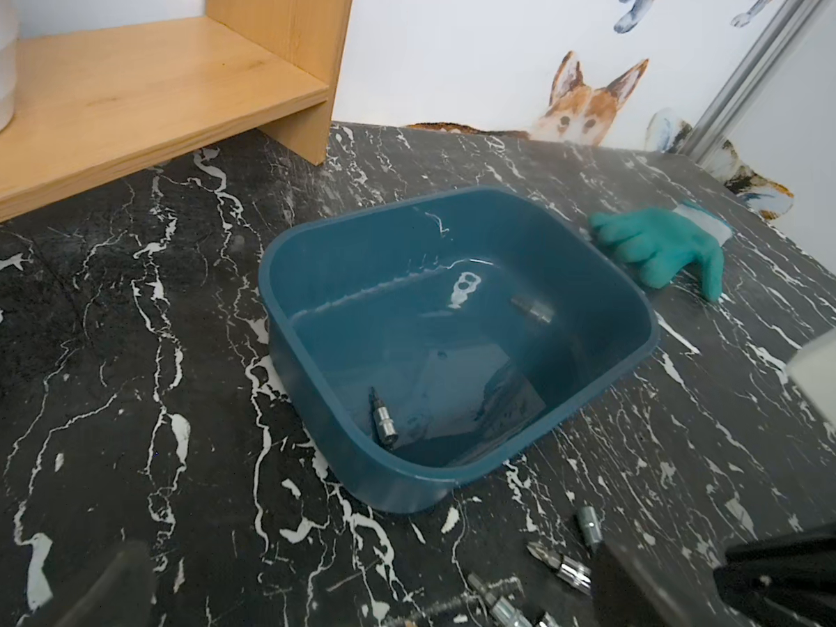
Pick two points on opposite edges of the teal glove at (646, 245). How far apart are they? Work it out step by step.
Real size ≈ 13.5 cm
Edge pixels: (594, 234), (722, 263)
Apparent size = sqrt((722 - 594)^2 + (263 - 234)^2) = 131 px
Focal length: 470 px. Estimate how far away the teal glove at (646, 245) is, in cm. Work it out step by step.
Depth = focal length * real size / apparent size = 470 * 13.5 / 131 = 48.4 cm
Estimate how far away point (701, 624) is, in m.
0.071
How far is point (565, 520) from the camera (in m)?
0.266
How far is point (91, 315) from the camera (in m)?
0.279
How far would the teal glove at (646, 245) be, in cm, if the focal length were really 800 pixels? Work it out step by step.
Depth = focal length * real size / apparent size = 800 * 13.5 / 131 = 82.4 cm
